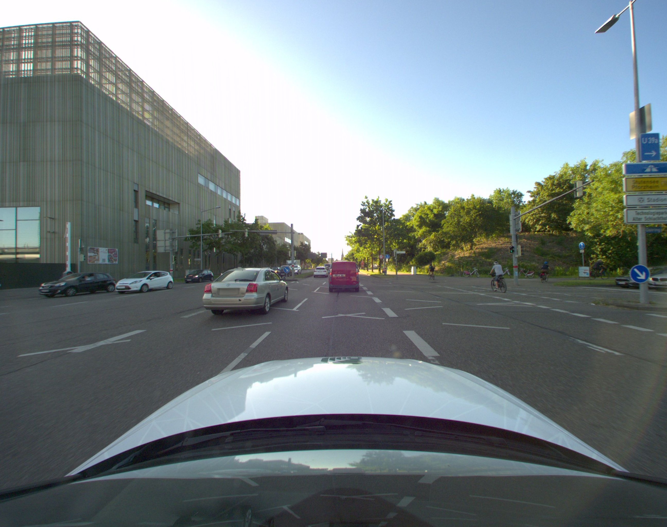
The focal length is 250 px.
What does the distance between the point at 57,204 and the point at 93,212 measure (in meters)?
2.78

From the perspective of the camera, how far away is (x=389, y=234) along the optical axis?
1472 inches

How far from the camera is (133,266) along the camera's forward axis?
105 feet

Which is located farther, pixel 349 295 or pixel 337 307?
pixel 349 295

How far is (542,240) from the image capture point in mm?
34427

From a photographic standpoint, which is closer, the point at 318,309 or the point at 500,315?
the point at 500,315

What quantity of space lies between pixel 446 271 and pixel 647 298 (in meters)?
23.0

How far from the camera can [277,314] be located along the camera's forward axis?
304 inches

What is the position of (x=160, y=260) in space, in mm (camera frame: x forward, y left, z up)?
(36772, 26234, 204)

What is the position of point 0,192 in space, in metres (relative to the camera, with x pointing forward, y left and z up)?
(25.76, 34.83, 7.09)

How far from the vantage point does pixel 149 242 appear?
34792 millimetres

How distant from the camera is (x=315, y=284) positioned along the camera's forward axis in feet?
66.1

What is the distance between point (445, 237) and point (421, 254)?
677 centimetres

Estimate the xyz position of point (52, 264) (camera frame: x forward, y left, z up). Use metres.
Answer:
(23.50, 26.93, -0.18)

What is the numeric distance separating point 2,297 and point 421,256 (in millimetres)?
45725

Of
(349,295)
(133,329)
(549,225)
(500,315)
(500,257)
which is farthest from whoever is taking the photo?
(549,225)

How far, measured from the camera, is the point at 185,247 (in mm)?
42643

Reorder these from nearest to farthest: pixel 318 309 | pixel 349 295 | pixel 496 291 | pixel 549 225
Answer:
pixel 318 309
pixel 349 295
pixel 496 291
pixel 549 225

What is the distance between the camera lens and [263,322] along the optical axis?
6.67 metres

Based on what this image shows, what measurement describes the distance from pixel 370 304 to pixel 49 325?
938cm

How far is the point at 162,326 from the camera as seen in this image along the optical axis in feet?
20.5

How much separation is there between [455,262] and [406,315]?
97.5 ft

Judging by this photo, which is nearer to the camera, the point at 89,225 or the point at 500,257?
the point at 89,225
